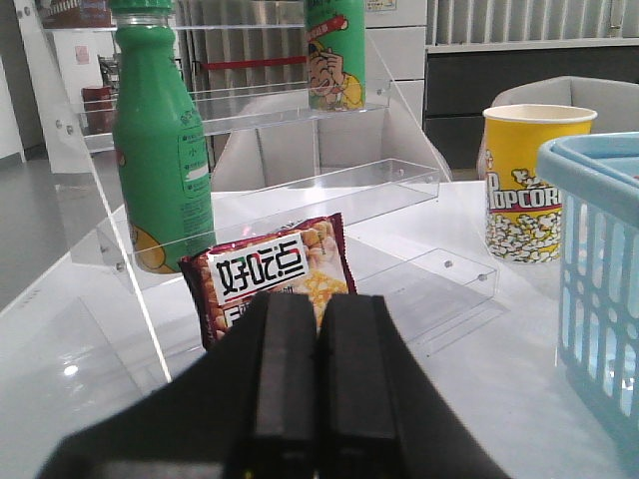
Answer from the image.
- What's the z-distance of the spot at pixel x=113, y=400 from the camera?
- 394 mm
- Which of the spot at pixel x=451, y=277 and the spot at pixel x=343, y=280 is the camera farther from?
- the spot at pixel x=451, y=277
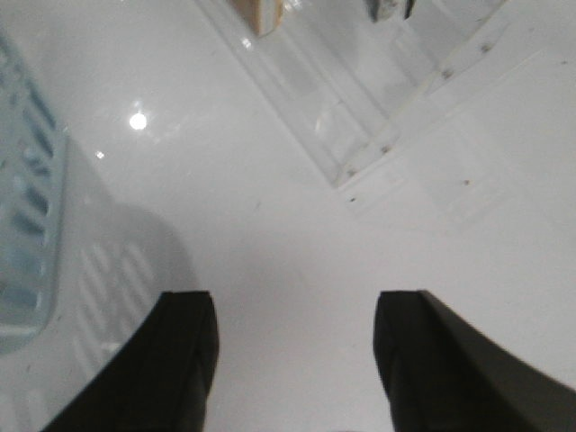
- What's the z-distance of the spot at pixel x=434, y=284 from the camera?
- 314 mm
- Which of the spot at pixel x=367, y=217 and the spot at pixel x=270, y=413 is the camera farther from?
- the spot at pixel x=367, y=217
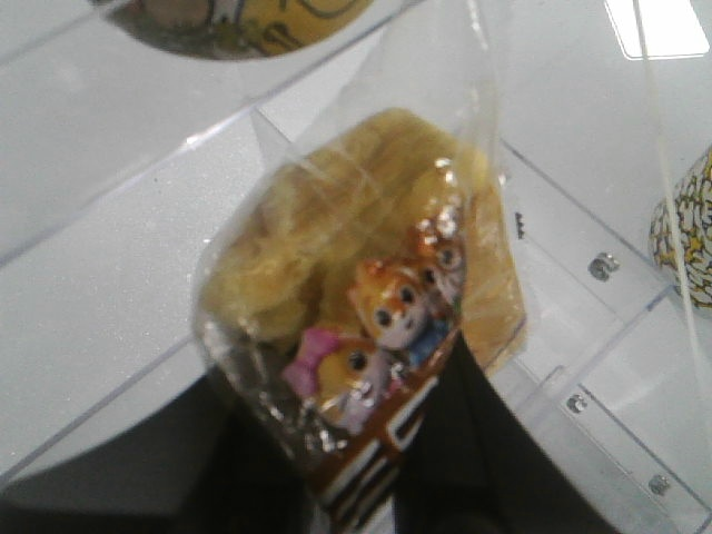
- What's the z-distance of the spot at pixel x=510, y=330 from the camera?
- 138 mm
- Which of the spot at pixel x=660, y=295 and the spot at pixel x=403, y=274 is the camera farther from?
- the spot at pixel x=660, y=295
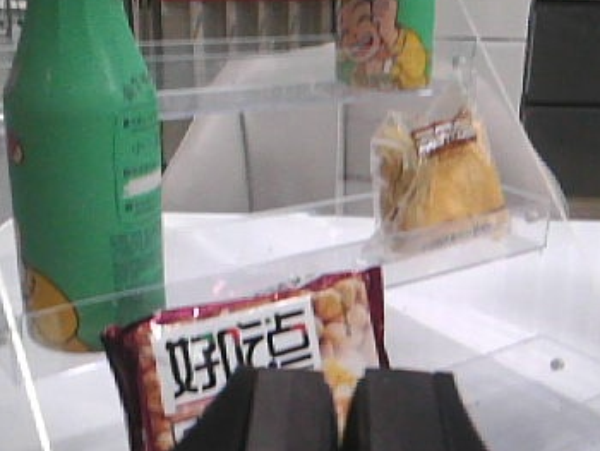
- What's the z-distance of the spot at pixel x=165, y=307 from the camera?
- 385 mm
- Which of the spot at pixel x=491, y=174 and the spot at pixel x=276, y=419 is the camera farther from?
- the spot at pixel x=491, y=174
